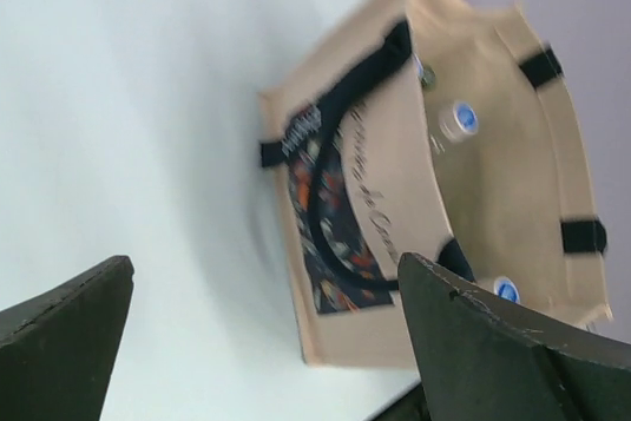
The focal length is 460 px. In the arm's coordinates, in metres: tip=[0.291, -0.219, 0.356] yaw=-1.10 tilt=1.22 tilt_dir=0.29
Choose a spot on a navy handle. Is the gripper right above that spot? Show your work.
Navy handle: pixel (324, 144)
Where the gripper would land: (115, 320)
Offset right in the picture ≈ 0.149 m
Offset up in the picture ≈ 0.152 m
Picture right, in the arm's axes = (cos(yaw), sin(yaw)) = (cos(-1.10), sin(-1.10)) = (0.454, -0.891)
Picture up, in the arm's axes = (-sin(yaw), cos(yaw)) = (0.891, 0.454)
Move = offset right × picture right + offset up × picture up = 0.149 × (0.454, -0.891) + 0.152 × (0.891, 0.454) = (0.203, -0.064) m
Goal = tip + move = (0.291, -0.219) + (0.203, -0.064) = (0.494, -0.283) m
Length of the move = √(0.203² + (-0.064)²) = 0.213 m
Lined up (within 0.02 m)? 0.213 ≥ 0.02, so no
